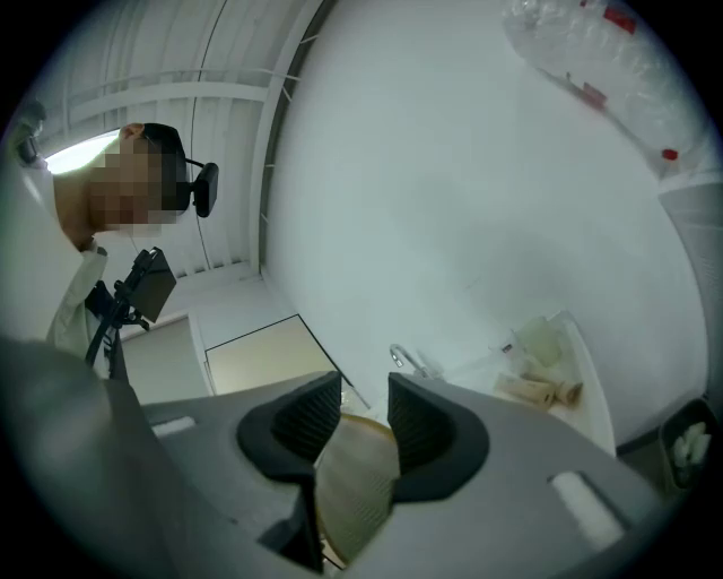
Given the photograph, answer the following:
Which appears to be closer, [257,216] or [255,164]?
[255,164]

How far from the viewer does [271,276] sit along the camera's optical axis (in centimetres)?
191.6

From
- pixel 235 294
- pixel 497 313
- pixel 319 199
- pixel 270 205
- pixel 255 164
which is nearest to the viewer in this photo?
pixel 497 313

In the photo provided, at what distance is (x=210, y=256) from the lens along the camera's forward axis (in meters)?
1.570

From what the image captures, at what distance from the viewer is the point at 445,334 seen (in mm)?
558

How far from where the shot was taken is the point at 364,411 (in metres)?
1.054

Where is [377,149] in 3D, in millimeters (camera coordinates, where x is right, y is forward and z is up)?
(53, 539, 519)

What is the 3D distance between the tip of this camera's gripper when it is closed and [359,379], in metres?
1.123

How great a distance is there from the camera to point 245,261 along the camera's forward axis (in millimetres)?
1978

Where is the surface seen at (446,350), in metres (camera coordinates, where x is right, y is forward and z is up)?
(0.303, 0.567, -0.229)

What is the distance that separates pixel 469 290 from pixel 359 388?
3.377 feet

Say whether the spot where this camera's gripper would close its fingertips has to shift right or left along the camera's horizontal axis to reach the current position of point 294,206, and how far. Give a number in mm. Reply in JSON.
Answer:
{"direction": "left", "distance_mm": 487}

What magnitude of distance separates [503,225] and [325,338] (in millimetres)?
1259

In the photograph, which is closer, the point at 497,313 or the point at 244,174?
the point at 497,313

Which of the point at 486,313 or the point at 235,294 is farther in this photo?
the point at 235,294

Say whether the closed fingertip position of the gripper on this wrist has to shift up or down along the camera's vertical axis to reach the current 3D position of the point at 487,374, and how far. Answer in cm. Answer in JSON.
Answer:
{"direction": "down", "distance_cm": 21.6}

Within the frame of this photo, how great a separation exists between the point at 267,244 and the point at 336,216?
136.6cm

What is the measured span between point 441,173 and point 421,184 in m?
0.070

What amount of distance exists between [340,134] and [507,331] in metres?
1.024

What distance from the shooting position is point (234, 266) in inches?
74.07

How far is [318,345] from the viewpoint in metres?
1.384

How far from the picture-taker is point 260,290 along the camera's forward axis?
6.170 ft

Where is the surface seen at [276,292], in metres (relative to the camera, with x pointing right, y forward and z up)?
(-1.004, 1.824, -0.056)

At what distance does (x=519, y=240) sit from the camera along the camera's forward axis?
1.096 feet

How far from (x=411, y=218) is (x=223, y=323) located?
6.190ft

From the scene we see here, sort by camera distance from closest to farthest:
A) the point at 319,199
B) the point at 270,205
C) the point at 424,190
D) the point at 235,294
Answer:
the point at 424,190, the point at 319,199, the point at 270,205, the point at 235,294

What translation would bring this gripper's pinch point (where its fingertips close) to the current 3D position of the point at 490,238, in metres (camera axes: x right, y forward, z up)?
(0.347, 0.279, 0.186)
